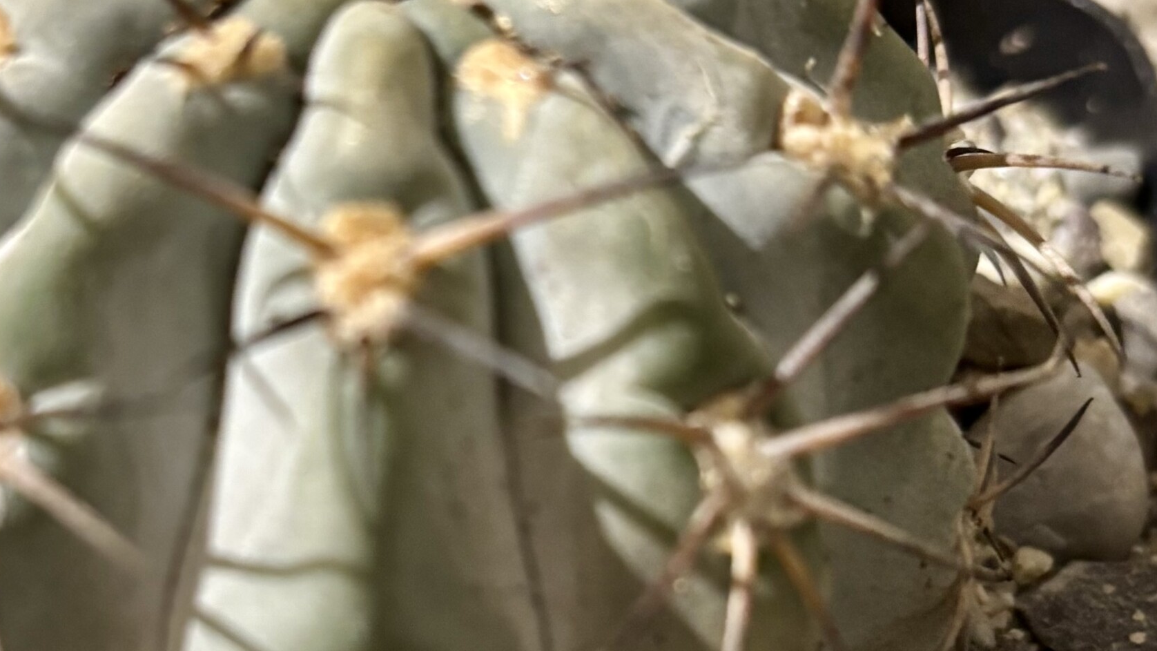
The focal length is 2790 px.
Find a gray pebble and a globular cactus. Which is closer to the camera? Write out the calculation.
Gray pebble: at (1073, 473), depth: about 18.7 cm
Globular cactus: at (375, 351), depth: about 13.1 cm
Comparison: 13.1 < 18.7
Answer: globular cactus
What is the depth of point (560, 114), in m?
0.138
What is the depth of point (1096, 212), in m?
0.211
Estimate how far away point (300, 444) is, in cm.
13.3
